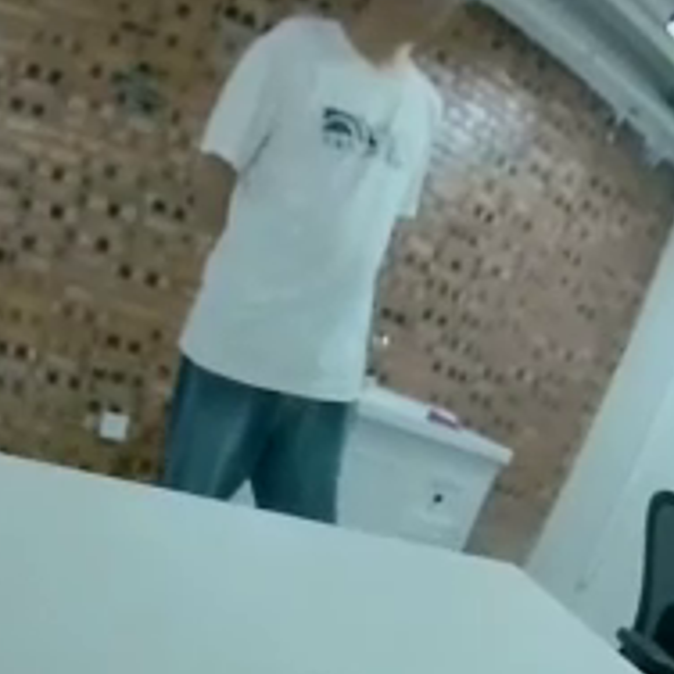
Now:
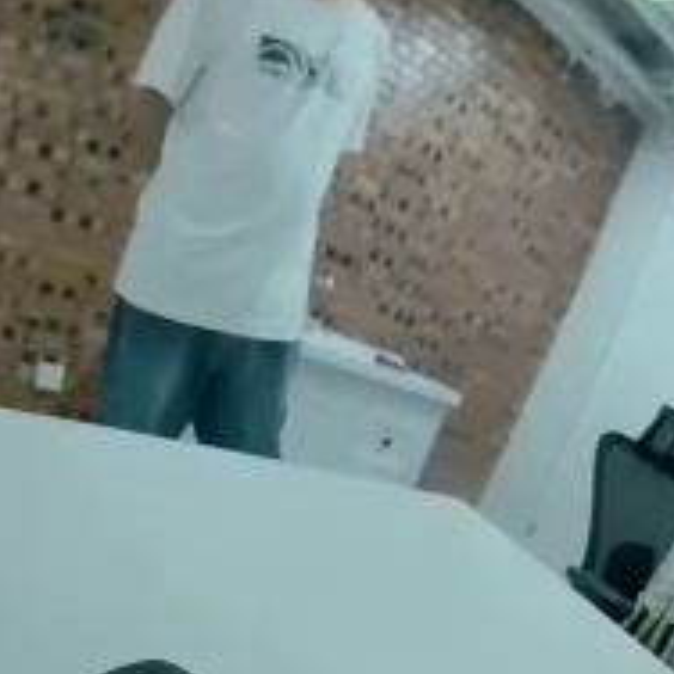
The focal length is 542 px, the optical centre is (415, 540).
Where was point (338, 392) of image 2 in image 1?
[393, 449]
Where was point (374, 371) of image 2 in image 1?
[427, 428]
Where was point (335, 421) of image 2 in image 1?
[389, 477]
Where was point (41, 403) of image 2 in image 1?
[103, 454]
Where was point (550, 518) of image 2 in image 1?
[600, 577]
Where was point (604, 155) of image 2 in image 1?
[651, 213]
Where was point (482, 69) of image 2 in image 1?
[530, 131]
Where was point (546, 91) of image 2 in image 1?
[594, 151]
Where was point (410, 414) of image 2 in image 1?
[462, 470]
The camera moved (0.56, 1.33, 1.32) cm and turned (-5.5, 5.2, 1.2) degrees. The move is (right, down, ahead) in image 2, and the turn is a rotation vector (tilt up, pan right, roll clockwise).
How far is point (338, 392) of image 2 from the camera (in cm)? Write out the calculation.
In image 1: (393, 449)
Lens distortion: small
Without the rotation = (393, 449) rotated by (5.5, -5.2, -1.2) degrees = (340, 394)
Shift in x = 340 - 338 = 2 px, too small to triangulate
Depth: about 173.4 cm
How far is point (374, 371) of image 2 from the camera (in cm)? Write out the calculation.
In image 1: (427, 428)
Lens distortion: small
Without the rotation = (427, 428) rotated by (5.5, -5.2, -1.2) degrees = (374, 372)
Shift in y = 372 - 371 = 1 px, too small to triangulate
Depth: about 173.2 cm
